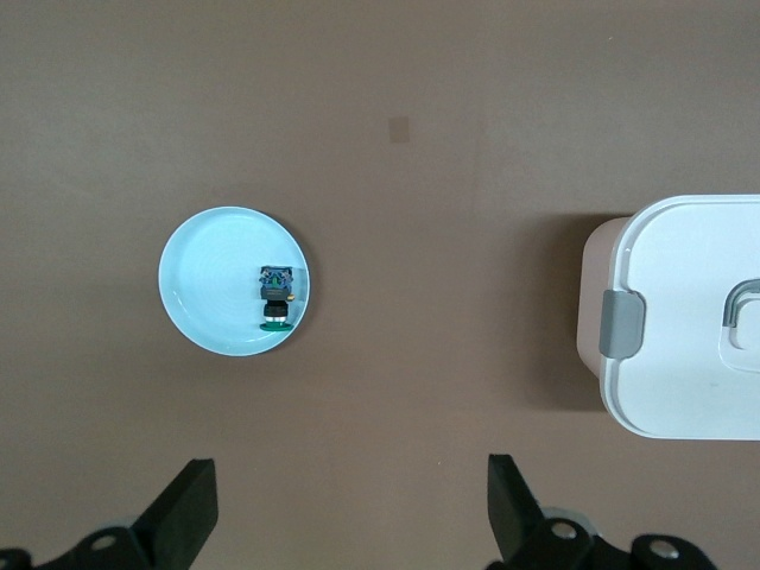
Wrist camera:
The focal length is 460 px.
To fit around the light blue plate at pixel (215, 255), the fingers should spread 18.4 cm.
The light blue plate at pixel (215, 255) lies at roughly 57.0 cm from the camera.
